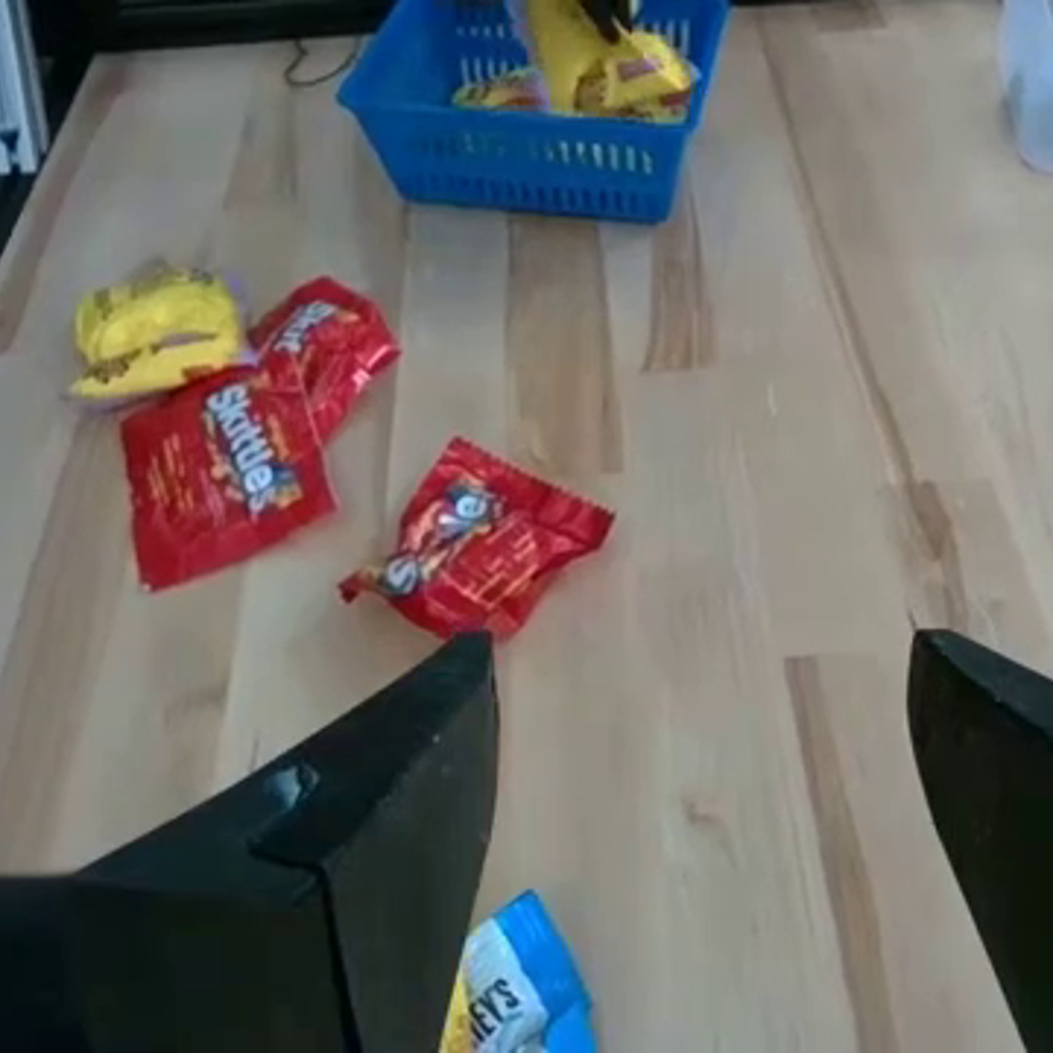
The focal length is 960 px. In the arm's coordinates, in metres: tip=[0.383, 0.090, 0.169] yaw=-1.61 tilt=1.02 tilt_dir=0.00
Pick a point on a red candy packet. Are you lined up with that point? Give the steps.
Red candy packet: pixel (498, 527)
Spot straight below the gripper: (726, 1000)
Offset right in the picture: about -0.069 m
Offset up in the picture: about 0.140 m
Picture right, in the arm's axes = (cos(yaw), sin(yaw)) = (cos(-1.61), sin(-1.61)) = (-0.039, -0.999)
Picture up, in the arm's axes = (-sin(yaw), cos(yaw)) = (0.999, -0.039)
Move = offset right * picture right + offset up * picture up = -0.069 * (-0.039, -0.999) + 0.140 * (0.999, -0.039) = (0.143, 0.063) m
Target = tip + move = (0.383, 0.090) + (0.143, 0.063) = (0.526, 0.153) m
Distance to move = sqrt(0.143^2 + 0.063^2) = 0.156 m
Lined up (within 0.02 m)? 0.156 >= 0.02, so no
